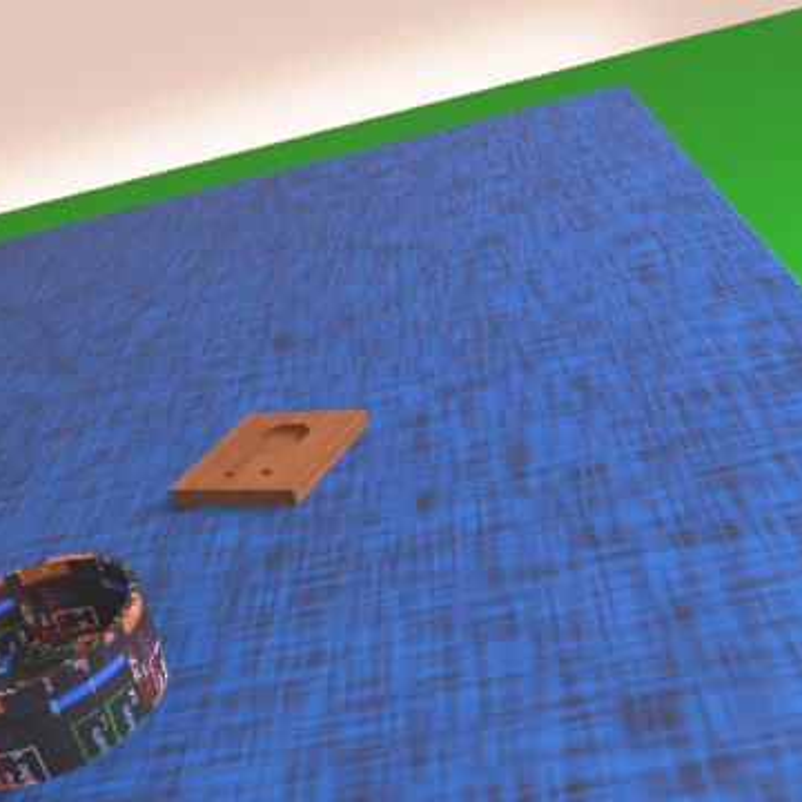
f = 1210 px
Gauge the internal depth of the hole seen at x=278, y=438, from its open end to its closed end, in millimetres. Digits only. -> 5
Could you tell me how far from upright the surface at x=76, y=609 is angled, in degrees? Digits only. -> 2
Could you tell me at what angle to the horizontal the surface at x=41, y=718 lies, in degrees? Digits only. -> 89
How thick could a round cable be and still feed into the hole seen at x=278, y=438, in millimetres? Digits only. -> 38
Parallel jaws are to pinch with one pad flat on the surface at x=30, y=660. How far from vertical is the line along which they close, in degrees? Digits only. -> 0
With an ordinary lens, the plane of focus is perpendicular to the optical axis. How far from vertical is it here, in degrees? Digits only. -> 24
